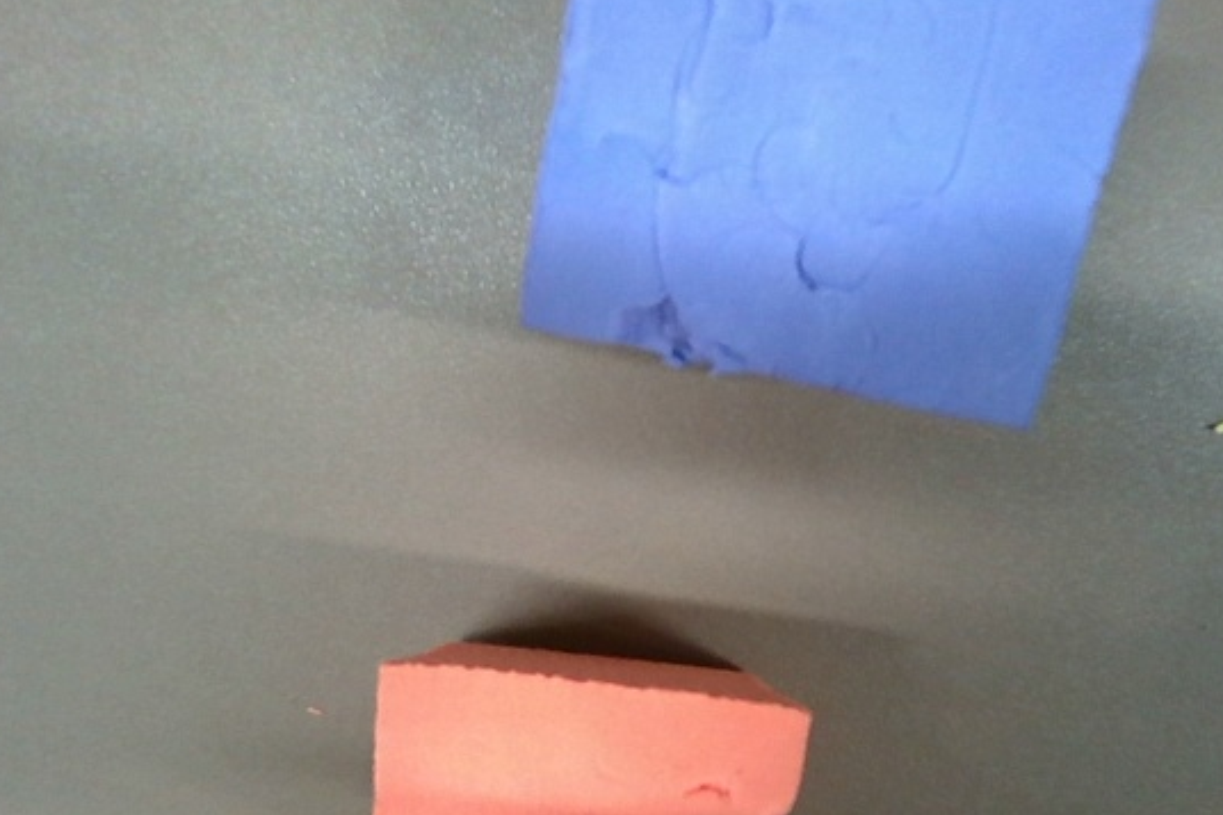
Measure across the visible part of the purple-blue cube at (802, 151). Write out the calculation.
Physical size ~ 6.1 cm
Edges: (554, 107), (1095, 205)
Size in the image = sqrt((1095 - 554)**2 + (205 - 107)**2) = 550 px
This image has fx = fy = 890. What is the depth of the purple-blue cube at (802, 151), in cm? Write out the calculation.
Distance = focal length * physical size / size in the image = 890 * 6.1 / 550 = 9.9 cm
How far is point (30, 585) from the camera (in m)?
0.18
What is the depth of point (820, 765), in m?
0.18
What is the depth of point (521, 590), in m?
0.17
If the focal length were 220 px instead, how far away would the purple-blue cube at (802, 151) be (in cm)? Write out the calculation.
Distance = focal length * physical size / size in the image = 220 * 6.1 / 550 = 2.4 cm
